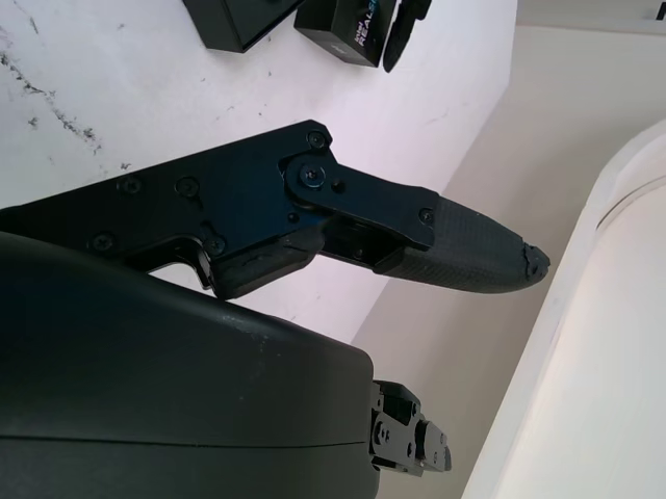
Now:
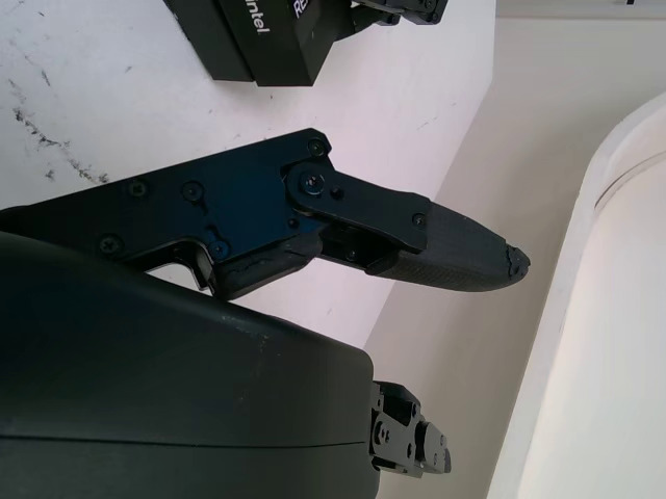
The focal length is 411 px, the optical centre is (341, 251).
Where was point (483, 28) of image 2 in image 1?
[501, 31]
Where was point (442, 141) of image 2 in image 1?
[450, 141]
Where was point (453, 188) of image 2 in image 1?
[460, 187]
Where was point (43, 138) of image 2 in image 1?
[28, 85]
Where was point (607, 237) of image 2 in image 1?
[611, 253]
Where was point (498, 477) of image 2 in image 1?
[476, 481]
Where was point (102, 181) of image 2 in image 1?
[87, 135]
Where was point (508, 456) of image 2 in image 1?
[487, 461]
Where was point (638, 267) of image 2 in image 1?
[639, 286]
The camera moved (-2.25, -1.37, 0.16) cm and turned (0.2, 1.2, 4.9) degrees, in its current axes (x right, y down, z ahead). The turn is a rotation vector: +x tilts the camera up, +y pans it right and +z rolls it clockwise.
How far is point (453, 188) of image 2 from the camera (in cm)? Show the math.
In image 1: (460, 187)
Lens distortion: small
Without the rotation = (460, 187) rotated by (-0.2, -1.2, -4.9) degrees = (445, 179)
Parallax in y = 179 - 188 = -9 px, too small to triangulate
Depth by eye ~ 128.5 cm
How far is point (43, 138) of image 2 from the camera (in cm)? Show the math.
In image 1: (28, 85)
Lens distortion: small
Without the rotation = (28, 85) rotated by (-0.2, -1.2, -4.9) degrees = (1, 112)
Parallax in x = 1 - 43 = -42 px
Pixels from centre = 1 - 341 = -340 px
Depth = (focal length * move right - pixels from centre * move ahead) / parallax = (411 * (-2.25) - (-340) * 0.16) / (-42) = (-924.75 - (-54.4)) / (-42) = -870.35 / (-42) = 20.7 cm
